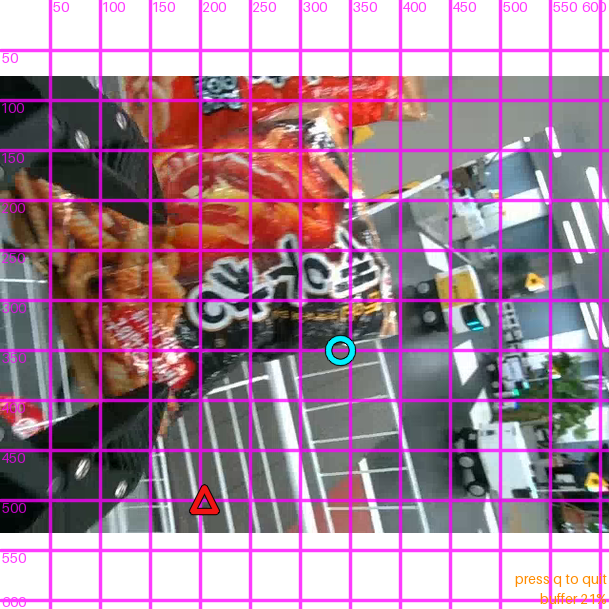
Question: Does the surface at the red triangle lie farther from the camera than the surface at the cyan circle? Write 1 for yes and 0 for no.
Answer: 0

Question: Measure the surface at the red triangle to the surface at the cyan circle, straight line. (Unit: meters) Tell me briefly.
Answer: approx 0.45 m

